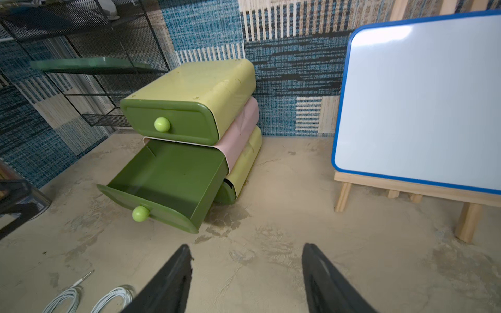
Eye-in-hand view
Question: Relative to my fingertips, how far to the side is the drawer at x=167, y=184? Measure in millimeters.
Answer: left: 168 millimeters

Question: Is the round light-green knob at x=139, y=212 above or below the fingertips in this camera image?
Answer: above

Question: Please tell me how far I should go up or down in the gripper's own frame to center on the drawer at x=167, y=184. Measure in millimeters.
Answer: down: 125 millimeters

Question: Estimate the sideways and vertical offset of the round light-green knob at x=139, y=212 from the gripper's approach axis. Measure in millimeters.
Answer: left: 172 millimeters; down: 111 millimeters

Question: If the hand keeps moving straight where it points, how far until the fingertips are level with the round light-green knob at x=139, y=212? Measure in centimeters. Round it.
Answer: 15 centimeters

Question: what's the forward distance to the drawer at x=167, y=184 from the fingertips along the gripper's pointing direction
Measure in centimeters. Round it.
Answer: 24 centimeters

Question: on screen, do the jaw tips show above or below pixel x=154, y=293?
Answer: above

